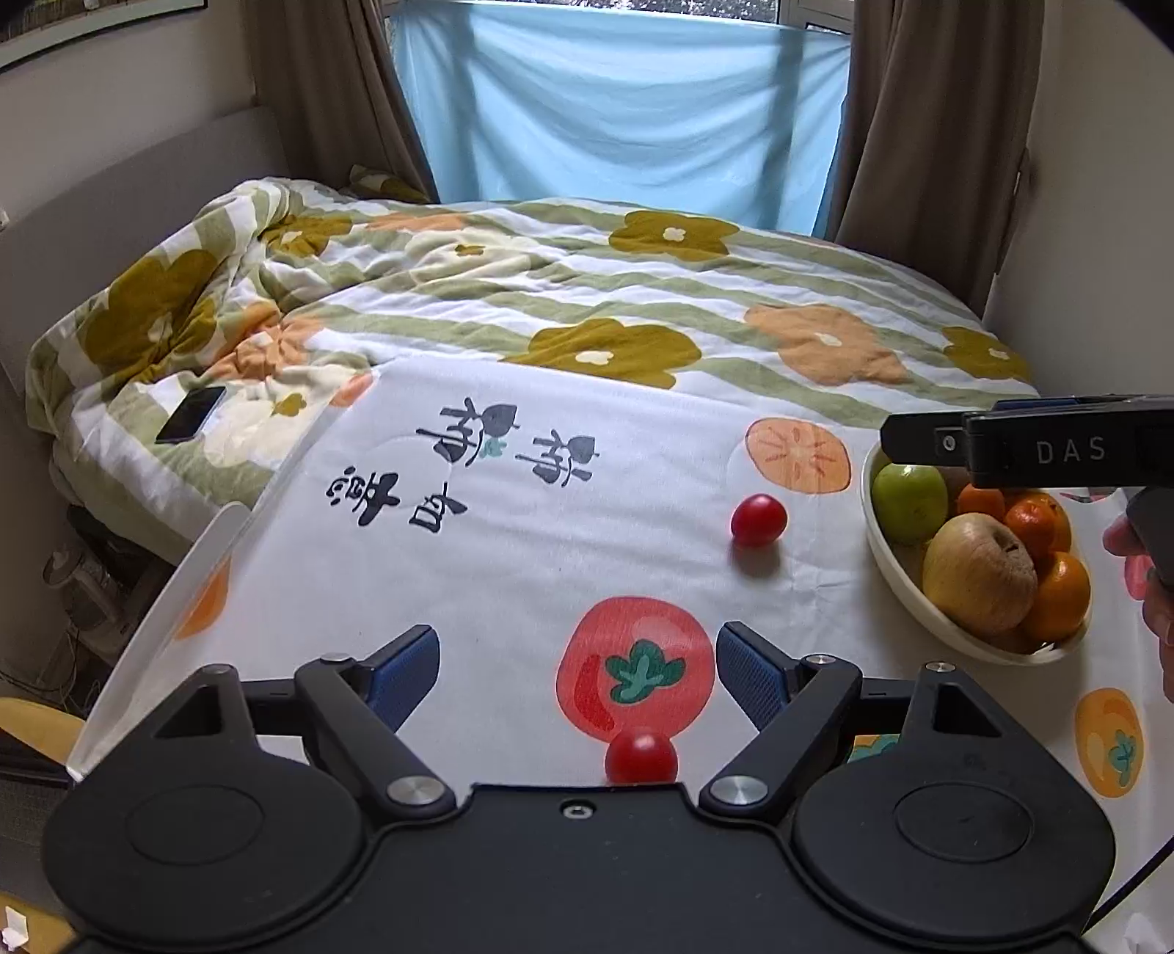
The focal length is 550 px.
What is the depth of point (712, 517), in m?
0.331
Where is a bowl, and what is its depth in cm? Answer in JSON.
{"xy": [952, 634], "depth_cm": 23.6}
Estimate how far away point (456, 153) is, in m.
1.404
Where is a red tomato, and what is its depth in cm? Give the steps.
Location: (760, 518)
Endpoints: (758, 494), (758, 547)
Size in the image = 547 - 494 = 53 px
Physical size ~ 3.1 cm
Distance = focal length * physical size / size in the image = 550 * 3.1 / 53 = 32.2 cm
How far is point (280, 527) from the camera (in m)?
0.317
